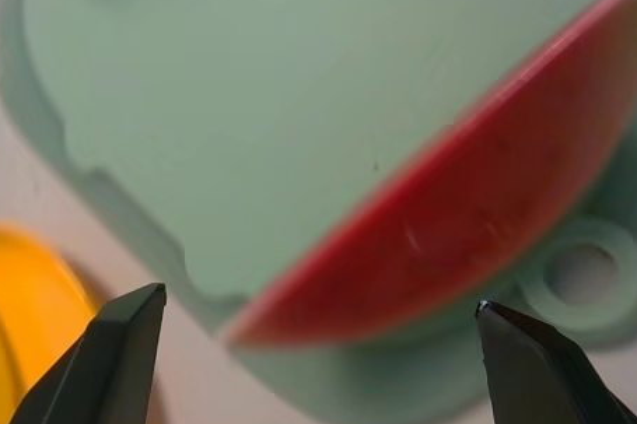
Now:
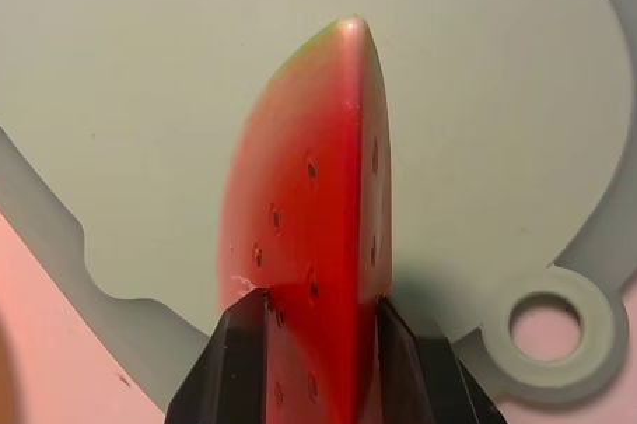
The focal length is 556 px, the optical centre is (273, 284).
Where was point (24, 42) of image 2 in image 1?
[117, 101]
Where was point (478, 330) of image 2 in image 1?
[517, 287]
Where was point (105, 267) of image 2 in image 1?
[204, 275]
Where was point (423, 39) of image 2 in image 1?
[439, 29]
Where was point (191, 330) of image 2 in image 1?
hidden
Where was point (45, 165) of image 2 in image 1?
[146, 199]
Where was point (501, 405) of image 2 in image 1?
hidden
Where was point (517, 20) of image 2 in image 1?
out of view
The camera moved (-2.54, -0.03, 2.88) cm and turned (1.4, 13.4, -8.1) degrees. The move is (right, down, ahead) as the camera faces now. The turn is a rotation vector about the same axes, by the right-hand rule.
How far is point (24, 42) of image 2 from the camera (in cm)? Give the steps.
Match in image 1: (117, 101)
Lens distortion: small
Corrected for the turn = (117, 101) rotated by (-1.4, -13.4, 8.1) degrees = (-3, 68)
Parallax in x = -3 - 24 = -27 px
Pixels from centre = -3 - 273 = -276 px
Depth = (focal length * move right - pixels from centre * move ahead) / parallax = (556 * (-2.54) - (-276) * 2.88) / (-27) = (-1412.24 - (-794.88)) / (-27) = -617.36 / (-27) = 22.9 cm
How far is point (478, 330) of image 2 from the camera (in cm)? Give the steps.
Match in image 1: (517, 287)
Lens distortion: small
Corrected for the turn = (517, 287) rotated by (-1.4, -13.4, 8.1) degrees = (371, 323)
Parallax in x = 371 - 478 = -107 px
Pixels from centre = 371 - 273 = 98 px
Depth = (focal length * move right - pixels from centre * move ahead) / parallax = (556 * (-2.54) - 98 * 2.88) / (-107) = (-1412.24 - 282.24) / (-107) = -1694.48 / (-107) = 15.8 cm
